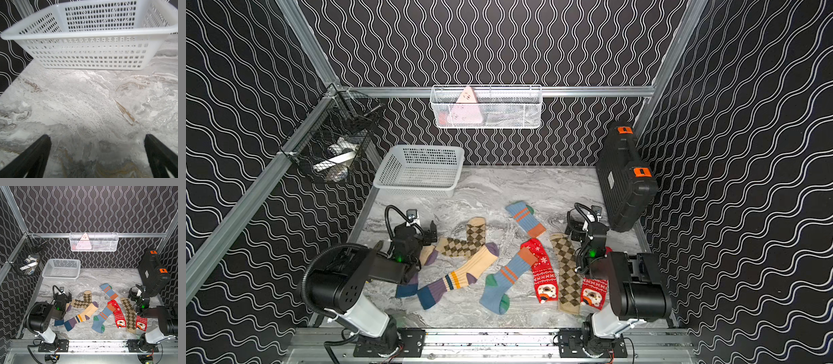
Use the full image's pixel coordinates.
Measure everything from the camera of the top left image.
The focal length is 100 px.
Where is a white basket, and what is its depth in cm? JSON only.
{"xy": [89, 35], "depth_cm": 16.7}
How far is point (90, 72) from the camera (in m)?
0.26
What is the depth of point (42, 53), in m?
0.23
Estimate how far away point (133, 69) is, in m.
0.24
